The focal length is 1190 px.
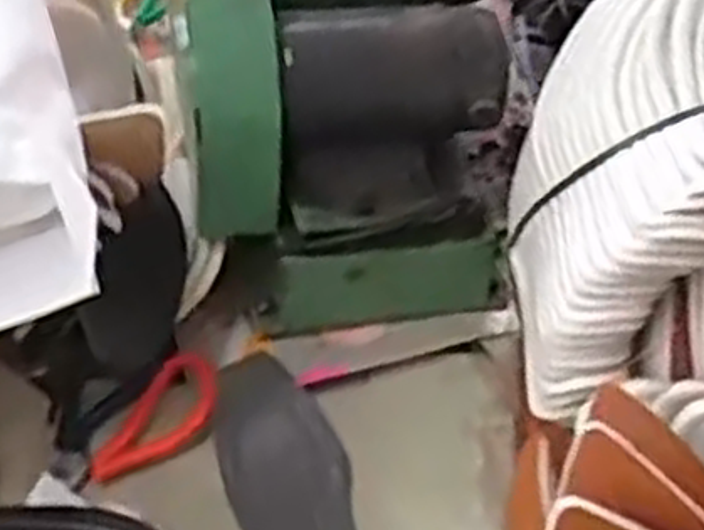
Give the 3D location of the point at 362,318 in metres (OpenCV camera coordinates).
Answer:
(0.007, 0.037, 0.816)

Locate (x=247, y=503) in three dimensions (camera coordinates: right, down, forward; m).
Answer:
(-0.065, 0.148, 0.744)

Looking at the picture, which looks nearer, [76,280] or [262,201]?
[76,280]

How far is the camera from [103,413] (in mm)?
792

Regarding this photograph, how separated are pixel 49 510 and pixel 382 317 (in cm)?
25.8

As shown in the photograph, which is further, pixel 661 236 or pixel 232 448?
pixel 232 448

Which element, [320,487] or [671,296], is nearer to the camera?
[671,296]

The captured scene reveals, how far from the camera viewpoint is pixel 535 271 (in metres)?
0.724

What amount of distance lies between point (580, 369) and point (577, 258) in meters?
0.062

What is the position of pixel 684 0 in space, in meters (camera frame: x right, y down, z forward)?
(0.190, -0.151, 0.685)

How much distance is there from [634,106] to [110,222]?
312mm

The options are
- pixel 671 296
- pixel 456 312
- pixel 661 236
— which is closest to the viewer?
pixel 661 236

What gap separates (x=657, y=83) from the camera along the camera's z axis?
2.251ft

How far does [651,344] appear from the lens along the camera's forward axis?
67.0cm

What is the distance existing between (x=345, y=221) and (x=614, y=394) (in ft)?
0.825

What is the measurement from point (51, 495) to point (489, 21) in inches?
15.80

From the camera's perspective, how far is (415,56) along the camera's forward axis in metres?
0.750

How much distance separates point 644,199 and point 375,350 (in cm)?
24.5

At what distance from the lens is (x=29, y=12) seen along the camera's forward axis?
638 mm

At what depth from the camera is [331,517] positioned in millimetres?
745

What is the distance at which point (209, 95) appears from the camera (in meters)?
0.726

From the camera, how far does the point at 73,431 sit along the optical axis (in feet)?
2.553

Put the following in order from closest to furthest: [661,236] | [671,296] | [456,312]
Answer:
[661,236] < [671,296] < [456,312]
